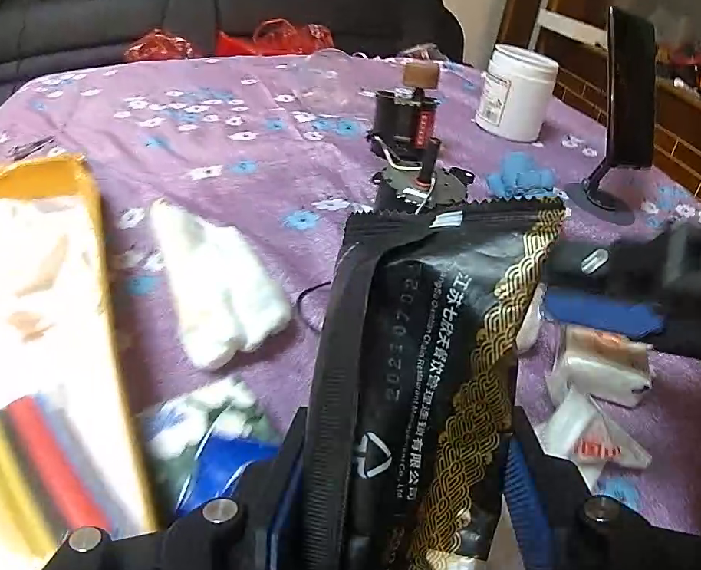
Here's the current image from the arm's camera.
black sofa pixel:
(199, 18)
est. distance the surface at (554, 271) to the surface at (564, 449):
8.3 centimeters.
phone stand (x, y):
(632, 102)
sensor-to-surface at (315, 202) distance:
35.6 centimeters.
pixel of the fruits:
Not found.
